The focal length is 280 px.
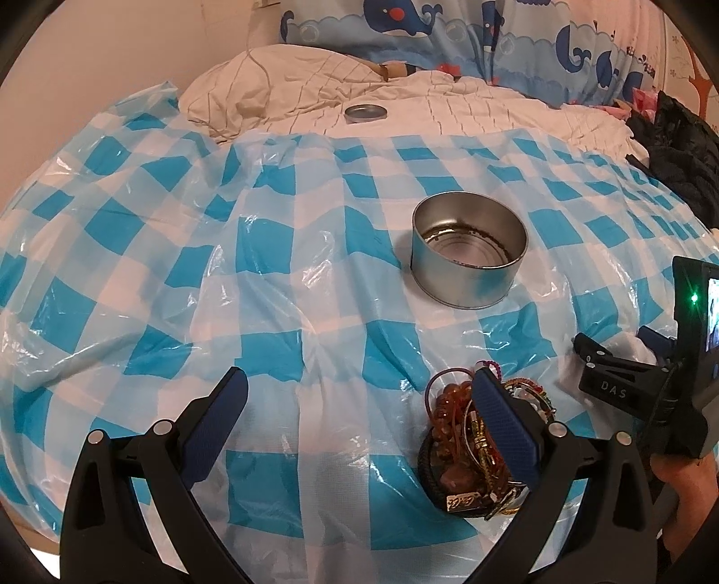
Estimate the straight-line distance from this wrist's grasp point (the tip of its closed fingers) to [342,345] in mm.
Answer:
58

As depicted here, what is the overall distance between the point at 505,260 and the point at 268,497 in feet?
0.819

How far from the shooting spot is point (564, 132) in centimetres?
49.3

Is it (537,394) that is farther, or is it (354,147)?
(354,147)

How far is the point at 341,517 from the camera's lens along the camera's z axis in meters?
0.095

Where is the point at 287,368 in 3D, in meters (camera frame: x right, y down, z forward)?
(-0.048, 0.051, 0.180)

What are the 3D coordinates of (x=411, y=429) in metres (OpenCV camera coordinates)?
(0.031, 0.078, 0.144)

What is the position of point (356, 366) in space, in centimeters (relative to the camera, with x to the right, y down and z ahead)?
(-0.1, 4.6, 17.2)

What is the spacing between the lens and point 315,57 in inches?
25.57

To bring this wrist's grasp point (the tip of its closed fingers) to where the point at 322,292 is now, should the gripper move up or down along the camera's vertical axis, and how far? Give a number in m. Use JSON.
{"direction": "up", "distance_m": 0.035}

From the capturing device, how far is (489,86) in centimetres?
63.9

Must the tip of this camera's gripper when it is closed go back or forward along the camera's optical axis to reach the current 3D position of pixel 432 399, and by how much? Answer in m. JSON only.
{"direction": "forward", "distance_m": 0.027}

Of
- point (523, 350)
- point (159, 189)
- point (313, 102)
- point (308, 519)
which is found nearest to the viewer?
point (308, 519)

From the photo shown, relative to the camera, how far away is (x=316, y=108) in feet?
1.945

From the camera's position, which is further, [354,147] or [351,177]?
[354,147]

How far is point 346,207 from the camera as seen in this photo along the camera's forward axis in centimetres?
23.0

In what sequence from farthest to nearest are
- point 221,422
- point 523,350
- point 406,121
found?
point 406,121, point 523,350, point 221,422

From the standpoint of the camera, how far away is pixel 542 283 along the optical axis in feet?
0.643

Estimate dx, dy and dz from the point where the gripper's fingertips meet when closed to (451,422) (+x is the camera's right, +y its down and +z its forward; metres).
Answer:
(0.051, 0.035, 0.001)

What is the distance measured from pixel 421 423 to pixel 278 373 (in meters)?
0.096

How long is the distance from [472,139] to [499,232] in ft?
0.973

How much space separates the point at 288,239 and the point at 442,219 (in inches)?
5.42

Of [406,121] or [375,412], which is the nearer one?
[375,412]

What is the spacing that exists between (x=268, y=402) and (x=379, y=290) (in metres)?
0.107

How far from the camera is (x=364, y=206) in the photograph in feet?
0.901

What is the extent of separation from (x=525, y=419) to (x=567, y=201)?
367mm

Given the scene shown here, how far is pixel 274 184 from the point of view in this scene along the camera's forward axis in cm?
27.1
